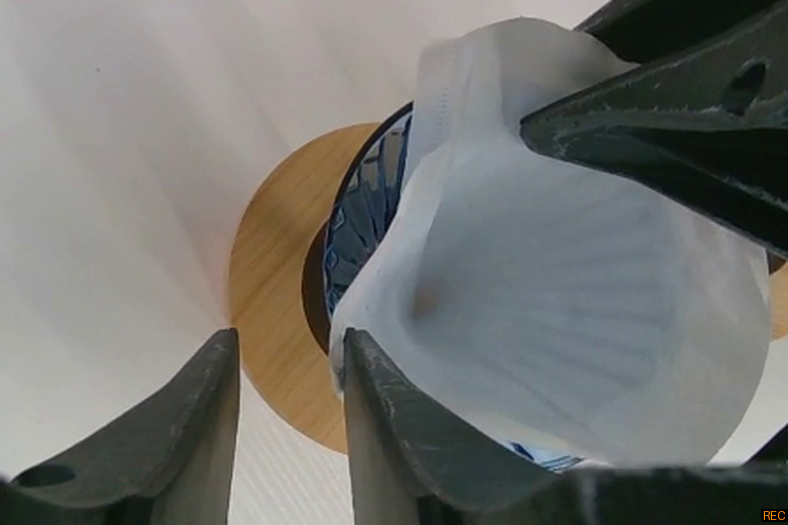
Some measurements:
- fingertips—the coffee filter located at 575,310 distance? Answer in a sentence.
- The gap is 8.8 centimetres.
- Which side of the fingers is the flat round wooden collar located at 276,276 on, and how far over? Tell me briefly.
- 0.6 centimetres to the left or so.
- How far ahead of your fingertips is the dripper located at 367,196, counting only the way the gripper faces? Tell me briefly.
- Close to 4.4 centimetres.
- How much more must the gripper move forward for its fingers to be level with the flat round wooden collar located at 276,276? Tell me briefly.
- Close to 6.5 centimetres.
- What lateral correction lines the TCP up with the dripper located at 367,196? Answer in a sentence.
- It comes to 2.0 centimetres to the right.
